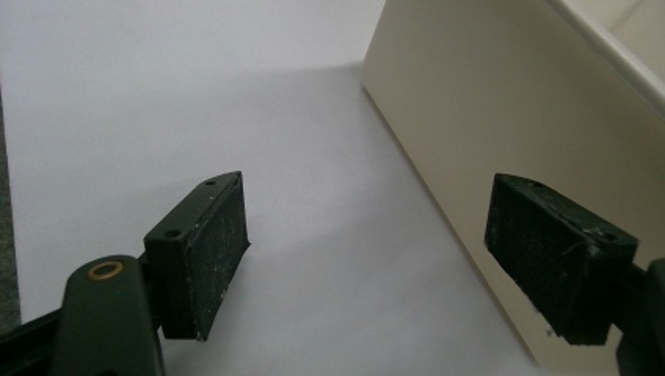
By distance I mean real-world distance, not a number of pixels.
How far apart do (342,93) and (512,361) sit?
0.131 metres

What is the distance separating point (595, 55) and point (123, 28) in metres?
0.172

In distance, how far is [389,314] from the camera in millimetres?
117

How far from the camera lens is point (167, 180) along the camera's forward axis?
105mm

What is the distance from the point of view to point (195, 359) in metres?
0.095

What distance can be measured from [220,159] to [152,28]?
7.7 cm

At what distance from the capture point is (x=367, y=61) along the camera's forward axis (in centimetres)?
16.0

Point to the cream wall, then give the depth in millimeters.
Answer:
(502,101), 107 millimeters

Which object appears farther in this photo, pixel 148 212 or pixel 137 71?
pixel 137 71

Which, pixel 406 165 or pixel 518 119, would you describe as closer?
pixel 518 119

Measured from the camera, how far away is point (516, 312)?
0.407 ft

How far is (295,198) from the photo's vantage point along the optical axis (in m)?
0.129

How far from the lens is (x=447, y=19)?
4.59 inches

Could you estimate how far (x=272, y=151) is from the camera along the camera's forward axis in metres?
0.137

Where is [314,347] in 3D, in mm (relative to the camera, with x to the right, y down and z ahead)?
(-6, 49, 105)

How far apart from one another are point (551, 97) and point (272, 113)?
102 millimetres

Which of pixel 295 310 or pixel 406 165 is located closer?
pixel 295 310

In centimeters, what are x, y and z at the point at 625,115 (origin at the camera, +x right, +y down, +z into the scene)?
(7.0, -1.7, 8.1)
